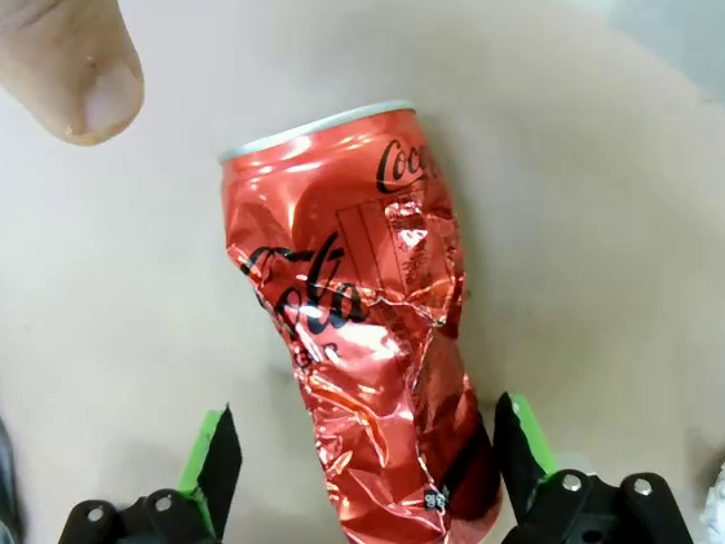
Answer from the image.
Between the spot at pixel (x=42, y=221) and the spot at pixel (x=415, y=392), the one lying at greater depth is the spot at pixel (x=42, y=221).
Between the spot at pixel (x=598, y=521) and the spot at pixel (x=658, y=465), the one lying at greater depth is the spot at pixel (x=658, y=465).
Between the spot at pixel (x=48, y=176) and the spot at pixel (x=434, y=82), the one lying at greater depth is the spot at pixel (x=48, y=176).
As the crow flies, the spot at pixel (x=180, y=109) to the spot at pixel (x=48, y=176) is 7.1 centimeters.
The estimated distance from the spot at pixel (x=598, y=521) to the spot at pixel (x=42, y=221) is 21.7 centimeters.
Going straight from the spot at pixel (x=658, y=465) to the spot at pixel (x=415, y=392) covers 11.5 centimeters.
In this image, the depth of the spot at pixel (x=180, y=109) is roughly 14.2 centimeters.
